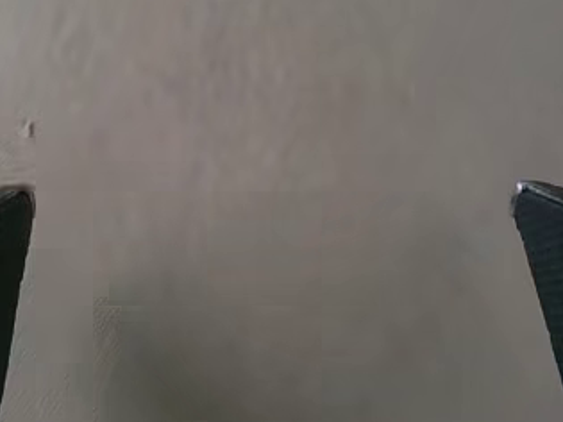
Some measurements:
Quick one: depth of the spot at (140, 136) in metres?
Around 0.125 m
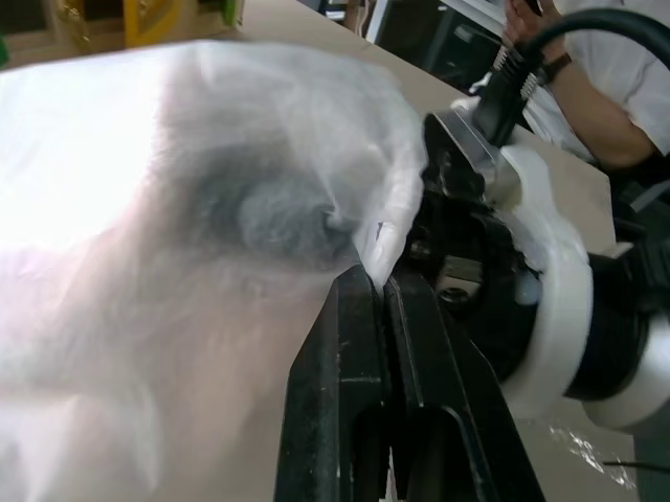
Quick one: depth of the spot at (521, 67) in metres?
Around 0.115 m
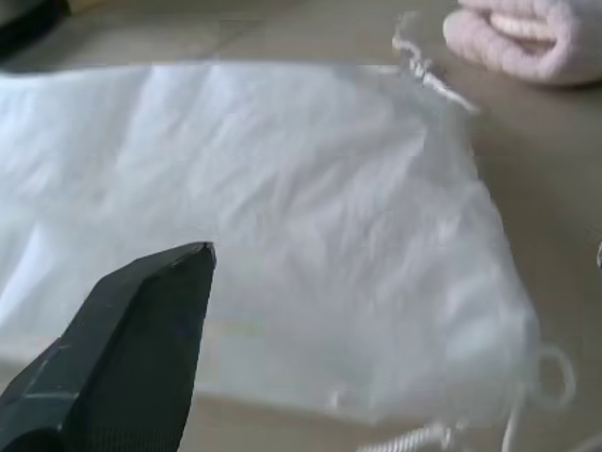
Quick one: depth of the spot at (432, 116) in metres?
Around 0.216 m
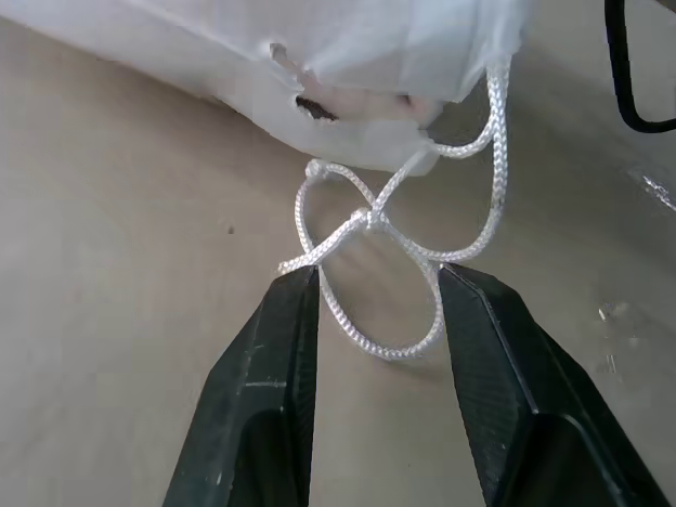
Quick one: depth of the spot at (99, 148) in metres?
Around 0.118 m
